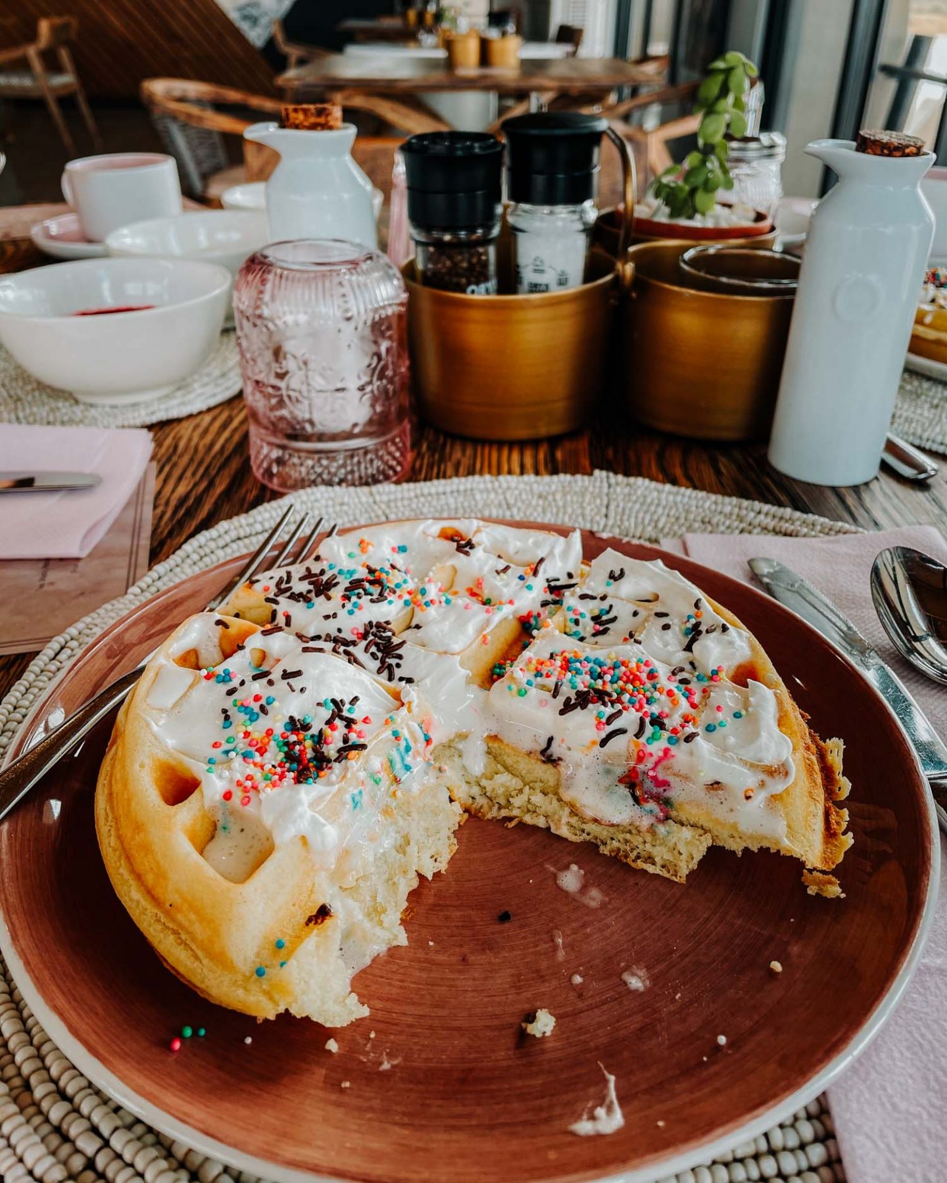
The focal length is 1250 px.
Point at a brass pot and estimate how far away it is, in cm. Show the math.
Pixel: (515, 348)
Endpoints: (423, 414), (629, 267)
Span in the image = √((629 - 423)² + (414 - 267)²) = 253 px
Physical span ≈ 13.3 cm
Depth = focal length × physical span / span in the image = 1250 × 13.3 / 253 = 65.7 cm
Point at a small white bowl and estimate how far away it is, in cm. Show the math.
Pixel: (193, 238)
Endpoints: (106, 242), (267, 234)
Span in the image = √((267 - 106)² + (242 - 234)²) = 161 px
Physical span ≈ 11.1 cm
Depth = focal length × physical span / span in the image = 1250 × 11.1 / 161 = 86.2 cm
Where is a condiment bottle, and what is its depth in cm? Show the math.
Pixel: (852, 316)
Endpoints: (819, 484), (888, 134)
Span in the image = √((888 - 819)² + (484 - 134)²) = 357 px
Physical span ≈ 17.1 cm
Depth = focal length × physical span / span in the image = 1250 × 17.1 / 357 = 59.9 cm
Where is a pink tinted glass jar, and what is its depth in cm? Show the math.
Pixel: (323, 365)
Endpoints: (312, 239), (335, 483)
Span in the image = √((335 - 312)² + (483 - 239)²) = 245 px
Physical span ≈ 12.4 cm
Depth = focal length × physical span / span in the image = 1250 × 12.4 / 245 = 63.3 cm
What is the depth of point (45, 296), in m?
0.74
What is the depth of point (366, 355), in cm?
63.4
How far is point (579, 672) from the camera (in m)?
0.49
